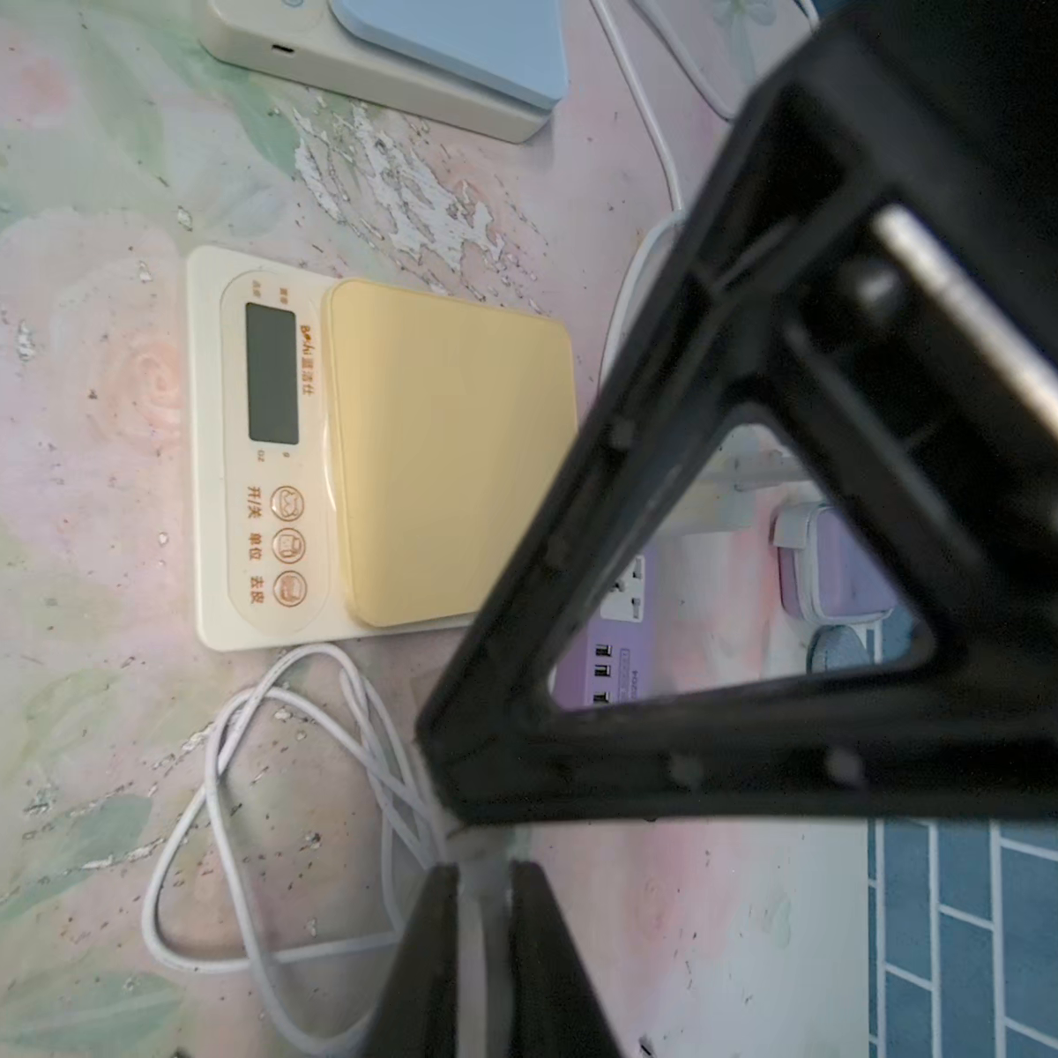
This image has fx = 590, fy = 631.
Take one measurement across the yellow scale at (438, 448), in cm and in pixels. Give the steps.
Real size ≈ 13.1 cm
Opposite edges: (379, 283), (390, 630)
Size in the image = sqrt((390 - 379)^2 + (630 - 283)^2) = 347 px
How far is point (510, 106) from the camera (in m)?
0.29
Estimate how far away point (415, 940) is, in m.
0.08
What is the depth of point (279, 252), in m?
0.25
